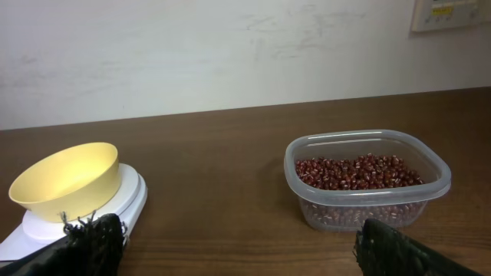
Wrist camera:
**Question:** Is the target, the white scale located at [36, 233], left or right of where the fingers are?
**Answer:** left

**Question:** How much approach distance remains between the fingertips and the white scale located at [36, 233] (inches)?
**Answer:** 5.6

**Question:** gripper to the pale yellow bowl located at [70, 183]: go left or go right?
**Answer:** left

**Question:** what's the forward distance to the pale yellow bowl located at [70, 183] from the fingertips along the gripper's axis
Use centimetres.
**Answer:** 22.0

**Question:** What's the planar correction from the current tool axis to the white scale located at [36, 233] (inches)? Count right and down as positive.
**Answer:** -9.5, 5.9

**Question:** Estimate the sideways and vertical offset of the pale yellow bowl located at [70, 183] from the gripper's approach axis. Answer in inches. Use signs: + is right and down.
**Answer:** -9.8, 5.3

